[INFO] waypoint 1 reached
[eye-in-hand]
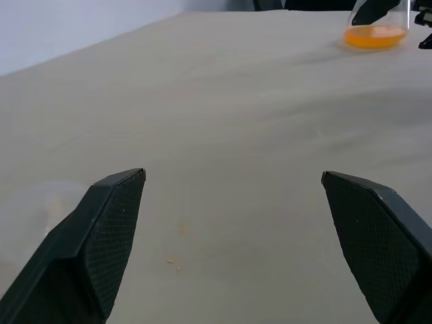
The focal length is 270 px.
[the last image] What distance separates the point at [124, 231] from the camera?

8.0 cm.

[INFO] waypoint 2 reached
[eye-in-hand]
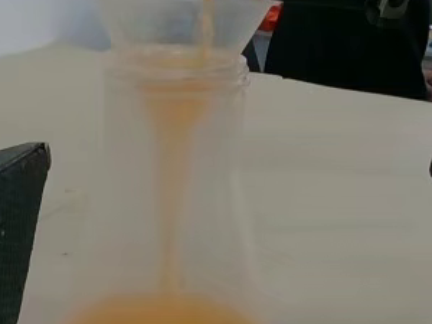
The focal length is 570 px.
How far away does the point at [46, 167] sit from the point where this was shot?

10.2 cm.

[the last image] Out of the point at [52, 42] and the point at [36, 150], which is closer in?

The point at [36, 150].

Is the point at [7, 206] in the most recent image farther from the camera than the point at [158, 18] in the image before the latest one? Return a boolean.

False

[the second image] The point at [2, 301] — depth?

7.8 cm.

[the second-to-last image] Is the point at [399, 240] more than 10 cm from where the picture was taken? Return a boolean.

False

